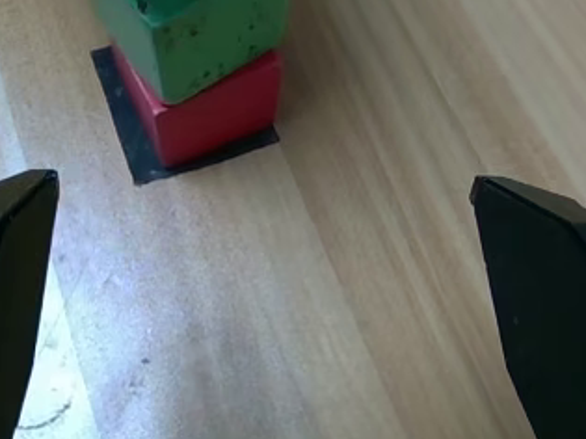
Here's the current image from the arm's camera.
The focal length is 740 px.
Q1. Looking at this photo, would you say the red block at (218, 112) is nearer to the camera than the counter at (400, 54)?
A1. Yep.

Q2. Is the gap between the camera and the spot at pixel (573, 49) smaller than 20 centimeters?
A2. Nope.

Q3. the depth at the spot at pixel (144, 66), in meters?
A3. 0.186 meters.

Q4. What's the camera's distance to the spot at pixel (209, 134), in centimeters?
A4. 22.6 centimeters.

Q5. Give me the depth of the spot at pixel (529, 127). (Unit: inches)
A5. 9.8 inches.

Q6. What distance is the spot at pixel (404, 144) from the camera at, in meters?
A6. 0.244 meters.

